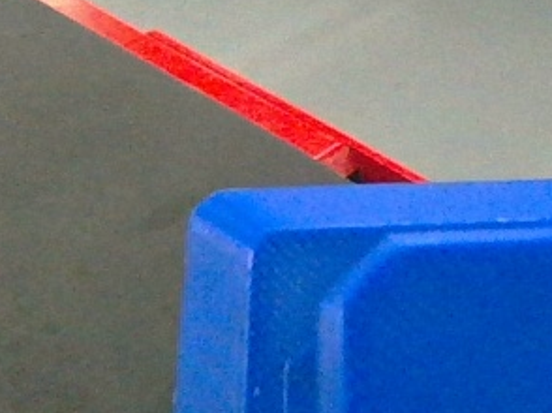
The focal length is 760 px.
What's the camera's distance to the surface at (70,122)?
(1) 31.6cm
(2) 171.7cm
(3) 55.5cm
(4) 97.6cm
3
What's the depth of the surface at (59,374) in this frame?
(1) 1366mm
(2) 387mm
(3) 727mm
2
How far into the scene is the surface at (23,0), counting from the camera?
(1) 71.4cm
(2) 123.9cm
1
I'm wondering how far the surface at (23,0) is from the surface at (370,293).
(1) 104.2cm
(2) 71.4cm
2
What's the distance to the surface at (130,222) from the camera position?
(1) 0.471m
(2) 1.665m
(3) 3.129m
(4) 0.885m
1
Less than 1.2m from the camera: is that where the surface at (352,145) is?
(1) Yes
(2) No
1
